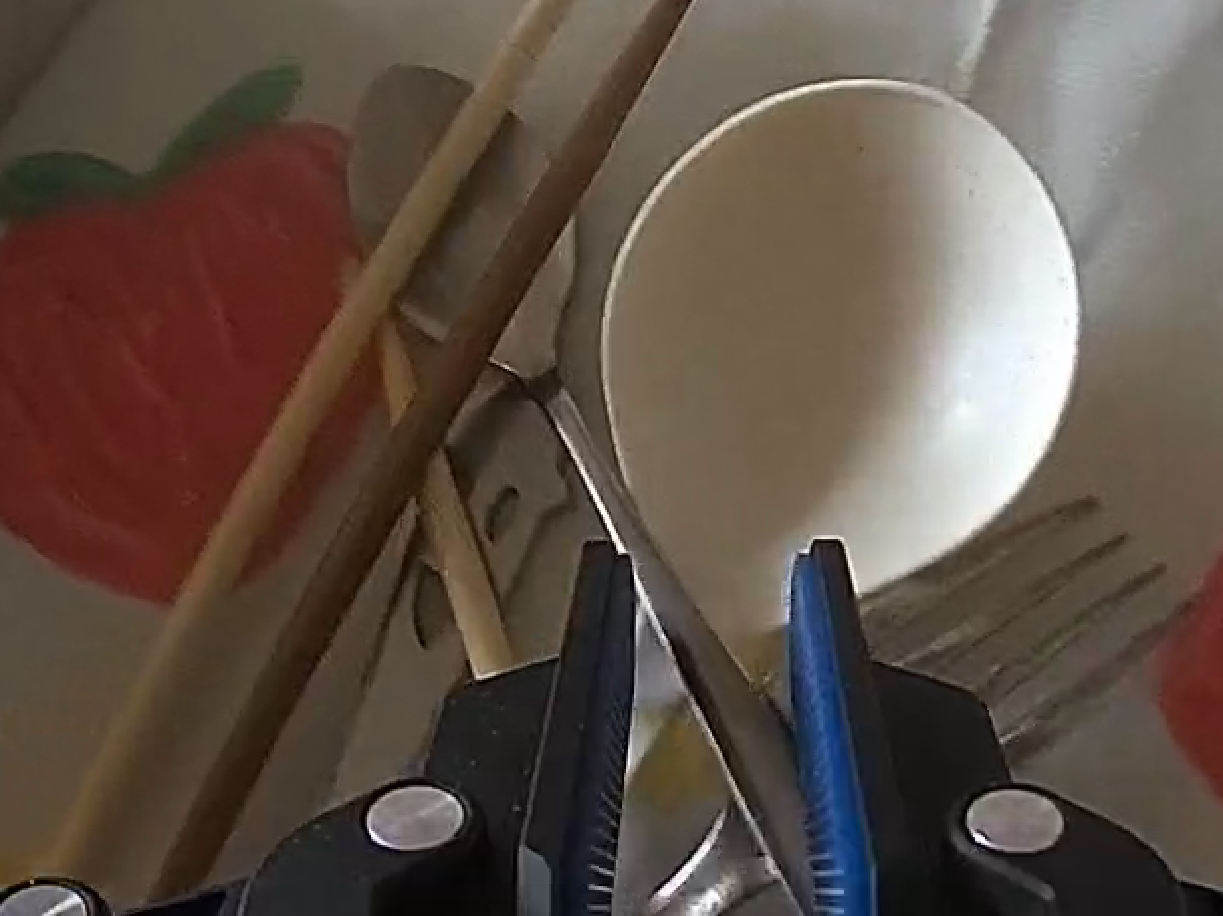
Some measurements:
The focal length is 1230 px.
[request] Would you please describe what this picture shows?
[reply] A black gripper with blue inner pads is positioned over a pale surface with red fruit-like designs, where thin wooden sticks, a shiny metal utensil and a large white spoon are lying.
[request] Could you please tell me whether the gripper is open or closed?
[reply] The gripper is open.
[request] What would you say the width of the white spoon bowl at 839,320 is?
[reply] The white spoon bowl at 839,320: about 6.0 cm.
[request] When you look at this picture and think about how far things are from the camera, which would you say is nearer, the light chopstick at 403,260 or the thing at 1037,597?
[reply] The thing at 1037,597 is closest.
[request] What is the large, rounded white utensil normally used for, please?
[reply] Scooping or serving food
